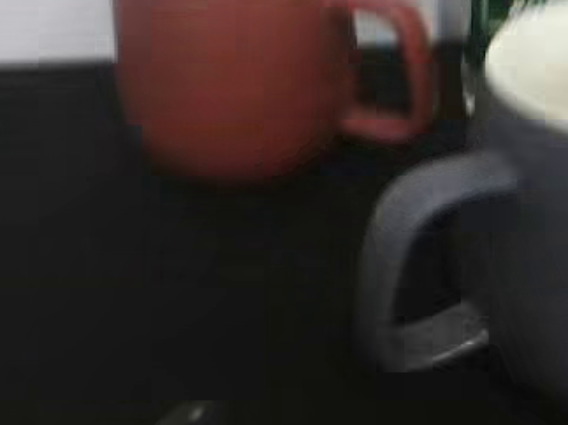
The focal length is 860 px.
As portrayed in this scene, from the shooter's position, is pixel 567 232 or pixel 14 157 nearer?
pixel 567 232

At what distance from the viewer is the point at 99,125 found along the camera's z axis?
0.351m

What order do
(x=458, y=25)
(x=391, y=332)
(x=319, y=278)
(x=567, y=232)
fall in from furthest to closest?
(x=458, y=25)
(x=319, y=278)
(x=391, y=332)
(x=567, y=232)

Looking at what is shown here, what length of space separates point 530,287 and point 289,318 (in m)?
0.073

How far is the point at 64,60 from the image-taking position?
407mm

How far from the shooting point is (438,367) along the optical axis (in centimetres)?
21.9

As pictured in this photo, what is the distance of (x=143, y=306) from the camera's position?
254 millimetres

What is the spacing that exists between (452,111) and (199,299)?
134mm

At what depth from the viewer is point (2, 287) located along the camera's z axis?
0.884ft

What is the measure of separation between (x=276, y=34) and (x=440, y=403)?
0.434 feet

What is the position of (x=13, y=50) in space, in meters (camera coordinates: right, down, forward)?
(-0.121, -0.073, 0.410)

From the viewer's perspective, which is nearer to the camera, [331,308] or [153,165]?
[331,308]

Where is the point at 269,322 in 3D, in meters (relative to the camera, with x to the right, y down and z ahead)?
(-0.004, 0.031, 0.242)

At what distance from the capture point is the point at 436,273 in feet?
0.819

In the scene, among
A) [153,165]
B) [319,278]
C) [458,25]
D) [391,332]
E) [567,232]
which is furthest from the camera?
[458,25]

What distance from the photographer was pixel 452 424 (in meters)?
0.203

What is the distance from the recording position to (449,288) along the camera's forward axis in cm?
24.3

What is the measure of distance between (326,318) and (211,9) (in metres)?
0.103

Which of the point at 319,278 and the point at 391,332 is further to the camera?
the point at 319,278

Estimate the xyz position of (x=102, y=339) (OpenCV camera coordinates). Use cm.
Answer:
(-4.9, 3.5, 24.4)

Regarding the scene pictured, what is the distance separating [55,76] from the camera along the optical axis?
0.393m

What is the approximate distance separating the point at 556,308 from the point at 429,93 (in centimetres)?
11.3

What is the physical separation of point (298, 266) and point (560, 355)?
0.296 feet
